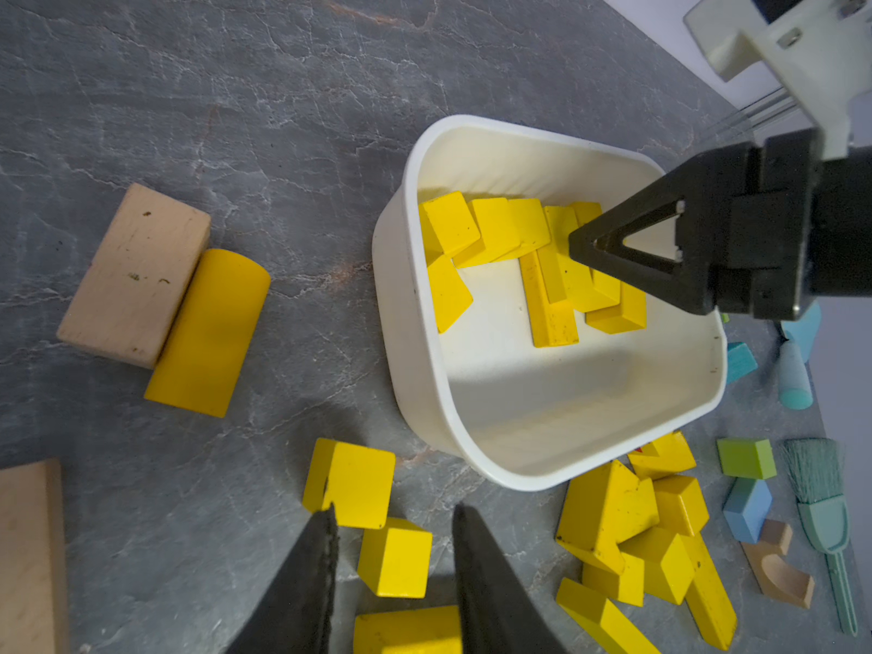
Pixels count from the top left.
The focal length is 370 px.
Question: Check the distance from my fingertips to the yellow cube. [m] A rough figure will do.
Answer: 0.08 m

